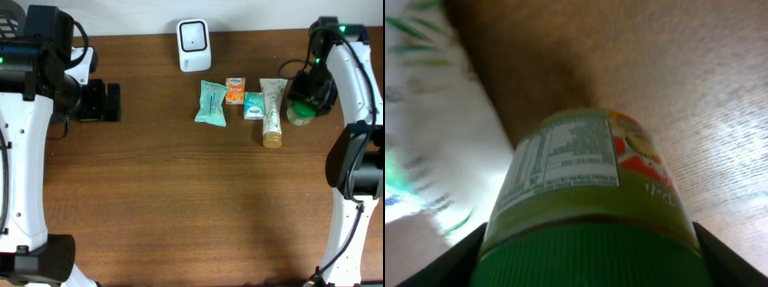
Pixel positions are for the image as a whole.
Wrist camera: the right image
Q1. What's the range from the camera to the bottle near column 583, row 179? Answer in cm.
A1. 6.9 cm

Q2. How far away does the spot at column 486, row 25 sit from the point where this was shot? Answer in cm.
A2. 12.8 cm

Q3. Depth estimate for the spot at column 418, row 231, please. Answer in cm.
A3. 20.3 cm

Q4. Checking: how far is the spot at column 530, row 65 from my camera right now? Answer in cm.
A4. 13.6 cm

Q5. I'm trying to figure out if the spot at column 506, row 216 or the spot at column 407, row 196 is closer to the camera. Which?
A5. the spot at column 506, row 216

